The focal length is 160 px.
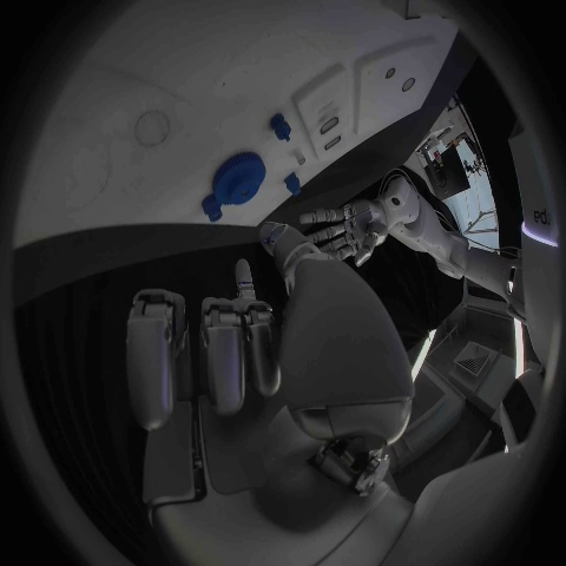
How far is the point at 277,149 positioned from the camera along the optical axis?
6.11 inches

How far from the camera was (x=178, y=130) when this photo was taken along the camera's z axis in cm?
7.7

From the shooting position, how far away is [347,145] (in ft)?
0.671

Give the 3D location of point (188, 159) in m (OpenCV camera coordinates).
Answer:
(-0.075, -0.081, 0.104)

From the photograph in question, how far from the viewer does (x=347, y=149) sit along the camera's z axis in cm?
21.8

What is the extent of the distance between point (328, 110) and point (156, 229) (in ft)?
0.703

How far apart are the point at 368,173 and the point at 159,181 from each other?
20.28 inches

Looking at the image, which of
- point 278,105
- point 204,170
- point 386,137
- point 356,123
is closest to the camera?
point 278,105

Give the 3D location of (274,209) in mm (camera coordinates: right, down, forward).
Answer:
(-10, -119, 311)

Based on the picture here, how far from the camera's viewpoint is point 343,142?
0.605 ft

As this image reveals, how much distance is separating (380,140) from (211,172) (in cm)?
32.1

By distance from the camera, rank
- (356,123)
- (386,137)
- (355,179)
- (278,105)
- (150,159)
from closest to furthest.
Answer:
(150,159) → (278,105) → (356,123) → (386,137) → (355,179)

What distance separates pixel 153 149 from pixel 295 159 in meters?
0.169

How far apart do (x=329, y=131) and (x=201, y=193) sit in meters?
0.159

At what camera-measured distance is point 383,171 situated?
442mm

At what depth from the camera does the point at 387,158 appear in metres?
0.339

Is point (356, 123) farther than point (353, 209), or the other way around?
point (353, 209)

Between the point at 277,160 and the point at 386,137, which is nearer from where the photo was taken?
the point at 277,160

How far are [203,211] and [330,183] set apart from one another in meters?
0.294

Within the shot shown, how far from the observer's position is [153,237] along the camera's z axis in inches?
6.27

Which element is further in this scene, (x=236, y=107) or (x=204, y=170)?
(x=204, y=170)

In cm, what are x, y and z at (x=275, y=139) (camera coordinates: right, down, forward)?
(-0.4, -11.9, 14.0)

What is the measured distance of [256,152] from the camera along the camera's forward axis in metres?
0.145
